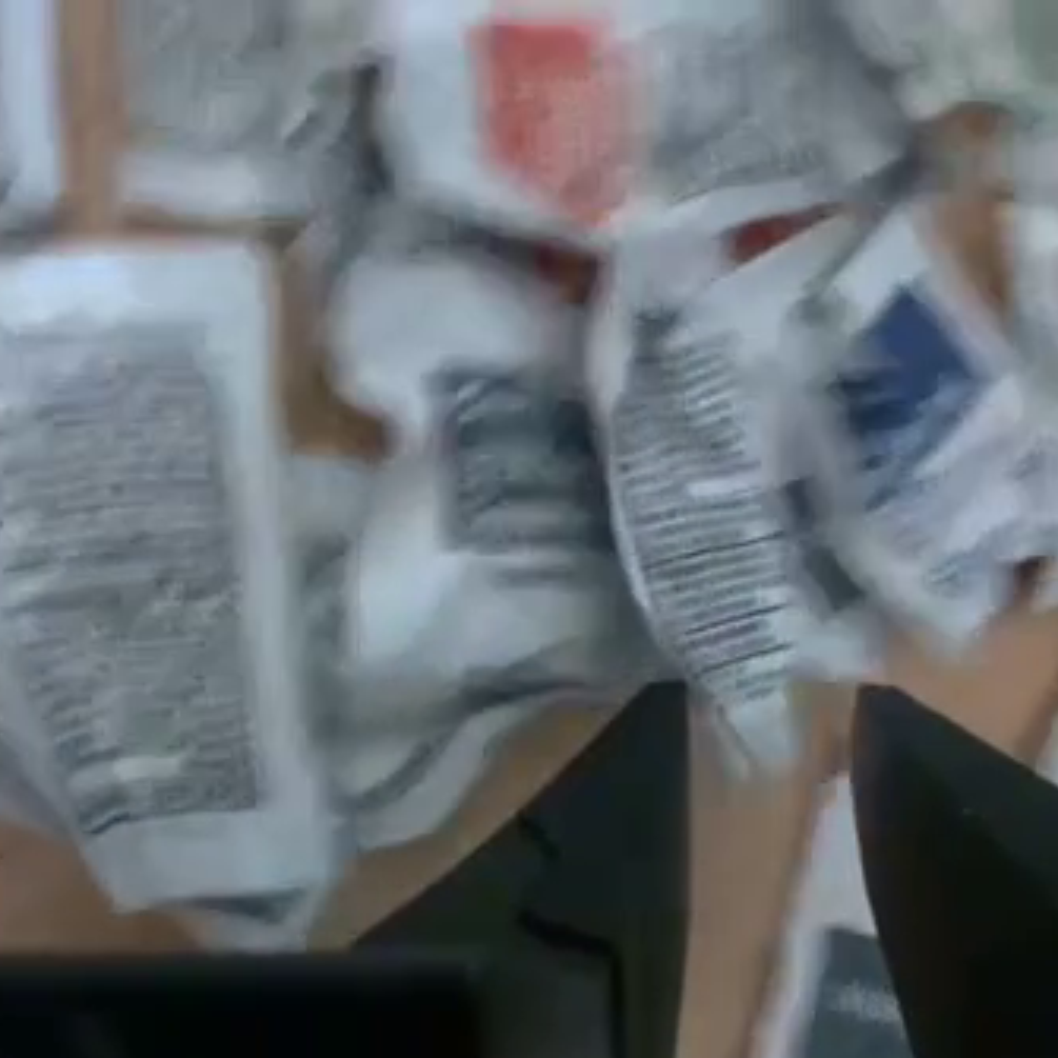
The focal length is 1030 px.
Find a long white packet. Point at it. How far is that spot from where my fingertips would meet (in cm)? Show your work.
Where the fingertips would meet: pixel (762, 745), depth ≈ 10.9 cm
Long white packet: pixel (241, 64), depth ≈ 10.5 cm
Ahead = object depth - fingertip depth = 10.5 - 10.9 = -0.4 cm
Right of the fingertips ≈ -5.4 cm
Down from the fingertips ≈ -7.1 cm
Straight-line distance = √(ahead² + right² + down²) = √((-0.4)² + (-5.4)² + (-7.1)²) = 8.9 cm
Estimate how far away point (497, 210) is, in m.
0.105
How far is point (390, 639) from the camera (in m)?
0.096
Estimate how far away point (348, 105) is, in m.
0.107
